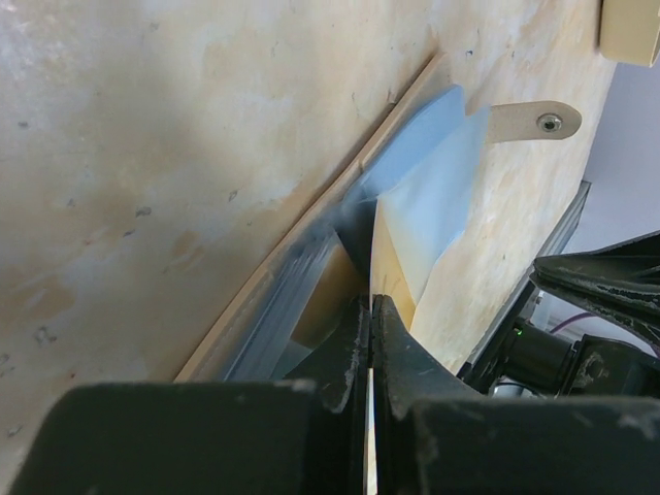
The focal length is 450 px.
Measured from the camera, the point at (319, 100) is 12 centimetres away.
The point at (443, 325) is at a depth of 29 centimetres.
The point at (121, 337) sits 10 centimetres from the camera.
